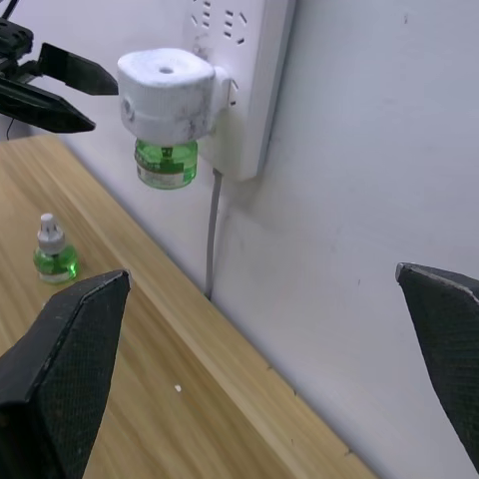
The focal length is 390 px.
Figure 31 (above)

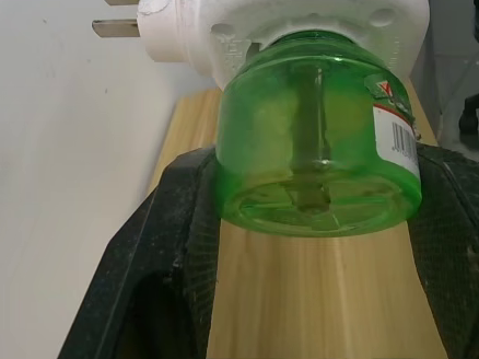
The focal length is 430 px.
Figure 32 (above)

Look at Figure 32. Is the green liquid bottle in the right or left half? Right.
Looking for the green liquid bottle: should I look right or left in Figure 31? Left.
